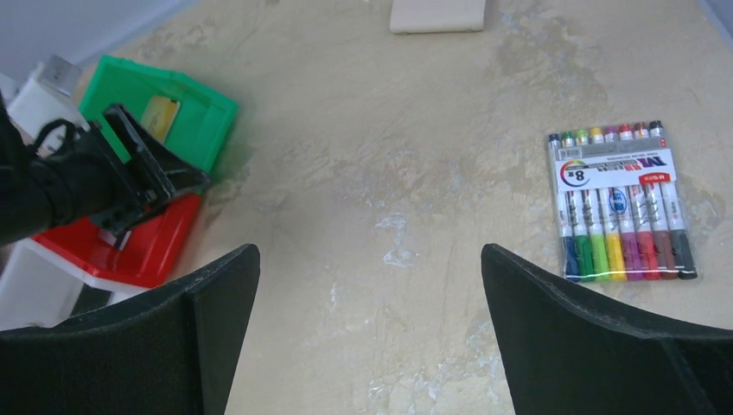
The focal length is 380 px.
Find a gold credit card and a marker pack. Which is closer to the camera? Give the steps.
Gold credit card: pixel (161, 110), depth: about 51.6 cm
Marker pack: pixel (619, 211), depth: about 32.6 cm
Comparison: 32.6 < 51.6
Closer to the camera: marker pack
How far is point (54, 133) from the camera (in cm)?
33.9
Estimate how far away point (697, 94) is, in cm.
33.7
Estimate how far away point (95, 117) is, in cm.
49.5
